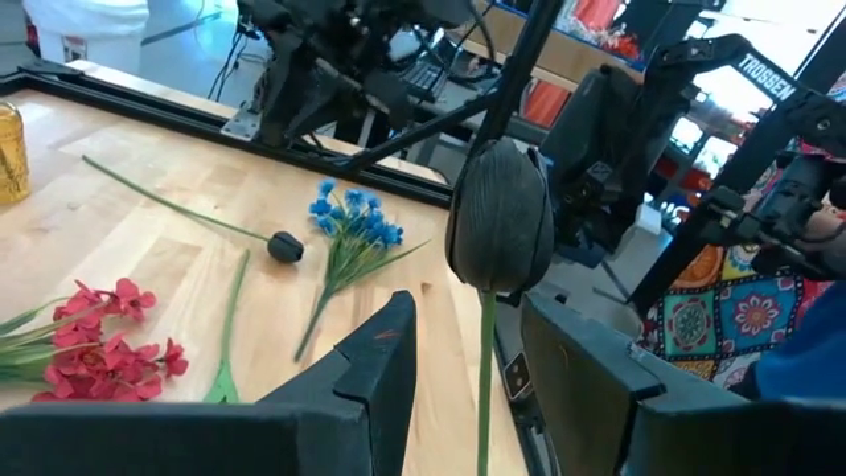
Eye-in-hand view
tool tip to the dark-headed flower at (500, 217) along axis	21 millimetres
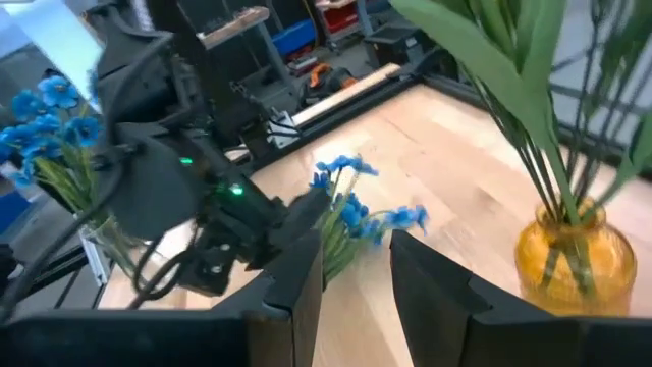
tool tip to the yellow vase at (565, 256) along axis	74 millimetres
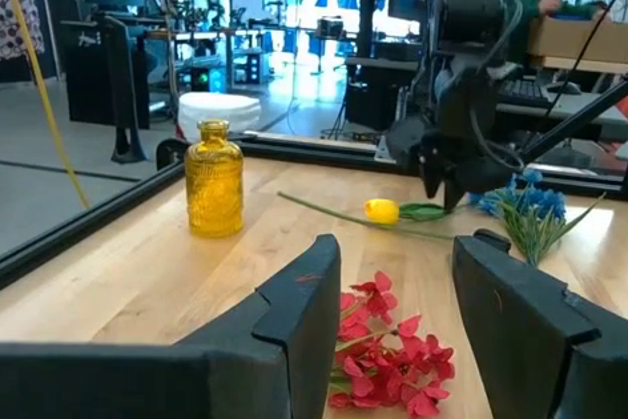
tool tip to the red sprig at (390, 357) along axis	134 millimetres
